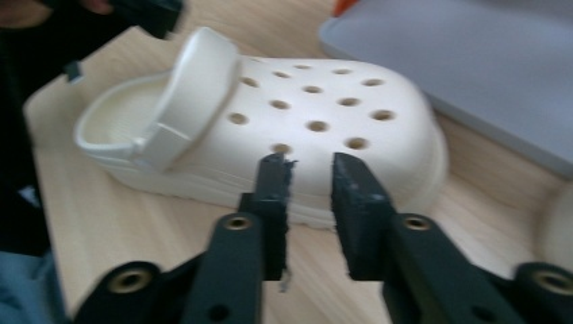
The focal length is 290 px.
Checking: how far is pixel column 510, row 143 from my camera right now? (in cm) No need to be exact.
Looks like 18 cm.

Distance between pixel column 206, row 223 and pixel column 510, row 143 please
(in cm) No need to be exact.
Roughly 20 cm.

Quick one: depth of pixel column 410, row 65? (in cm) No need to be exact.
Depth: 22 cm.

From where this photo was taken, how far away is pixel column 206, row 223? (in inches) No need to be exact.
Its depth is about 8 in.

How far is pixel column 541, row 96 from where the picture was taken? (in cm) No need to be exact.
18 cm, roughly.

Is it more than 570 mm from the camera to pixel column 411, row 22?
Nope.

